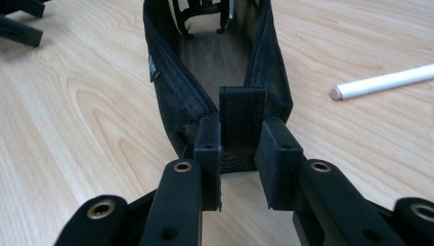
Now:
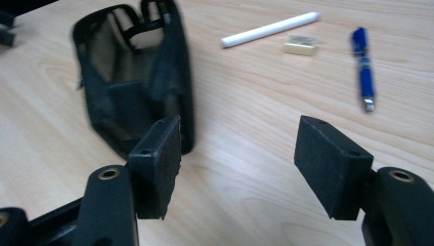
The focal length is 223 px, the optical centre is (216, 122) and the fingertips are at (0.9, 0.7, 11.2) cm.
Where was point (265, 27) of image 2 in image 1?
[400, 73]
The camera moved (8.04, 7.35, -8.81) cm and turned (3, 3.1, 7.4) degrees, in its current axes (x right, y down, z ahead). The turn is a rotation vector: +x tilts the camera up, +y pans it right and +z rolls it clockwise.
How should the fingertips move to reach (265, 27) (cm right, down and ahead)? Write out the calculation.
Match in image 1: (400, 73)
Lens distortion: small
Corrected for the turn = (400, 73) rotated by (-3, -3.1, -7.4) degrees = (372, 66)
Parallax in x = 372 − 265 = 107 px
Pixels from centre = 372 − 216 = 156 px
Depth = (focal length × move right − pixels from centre × move ahead) / parallax = (223 × 8.04 − 156 × (-8.81)) / 107 = (1792.92 − (-1374.36)) / 107 = 3167.28 / 107 = 29.6 cm
Right of the camera = (x − centre x) × depth / focal length = (265 − 216) × 29.6 / 223 = 6.5 cm
Down from the camera = (y − centre y) × depth / focal length = (27 − 122) × 29.6 / 223 = -12.6 cm
From the fingertips = (right, down, depth) − fingertips = (6.5, -12.6, 29.6) − (0.9, 0.7, 11.2) = (5.6, -13.3, 18.4) cm
Between the fingers? no
